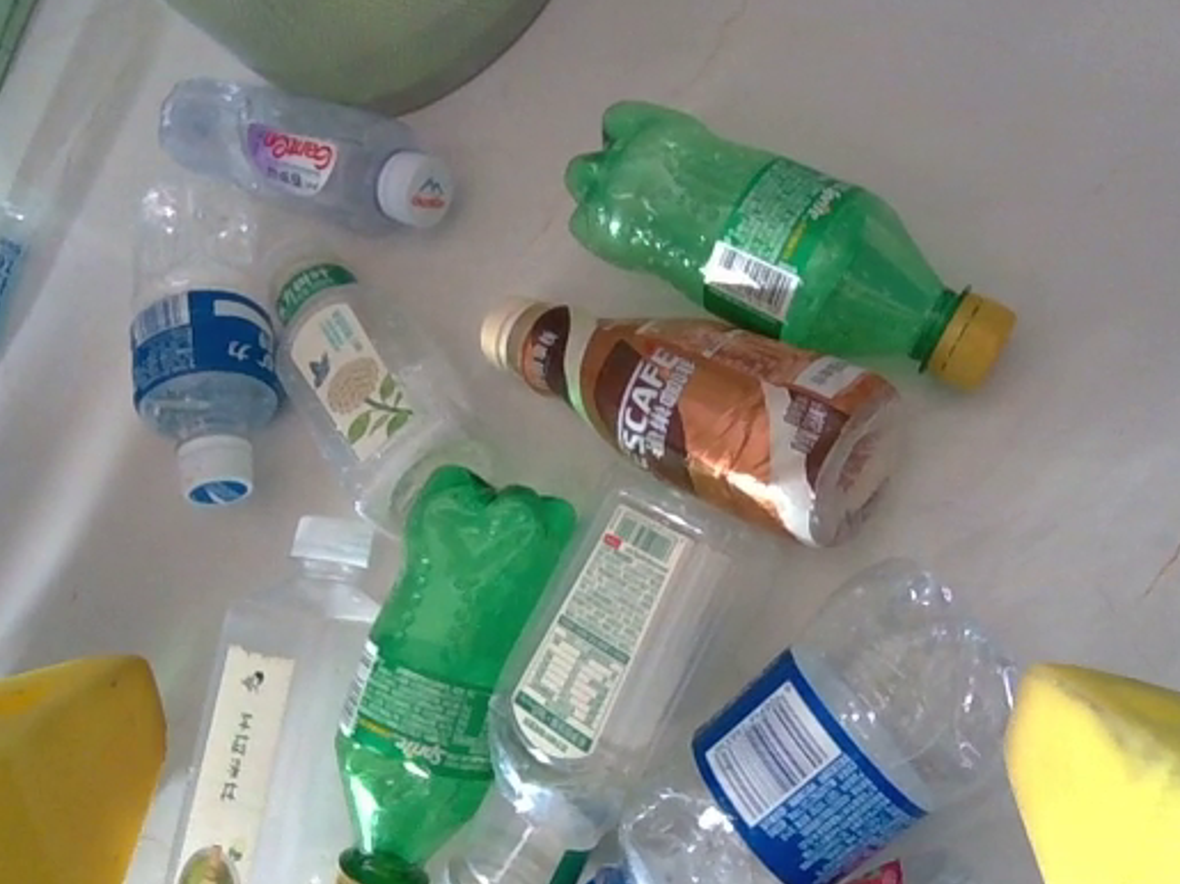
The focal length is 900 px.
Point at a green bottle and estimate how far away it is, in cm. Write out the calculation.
Position in the image: (784, 248)
Edge pixels: (573, 160), (1004, 342)
Span in the image = √((1004 - 573)² + (342 - 160)²) = 468 px
True span ≈ 15.8 cm
Distance from the camera = focal length · true span / span in the image = 900 · 15.8 / 468 = 30.4 cm
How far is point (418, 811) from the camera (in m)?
0.295
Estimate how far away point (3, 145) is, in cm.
62.6
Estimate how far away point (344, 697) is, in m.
0.324
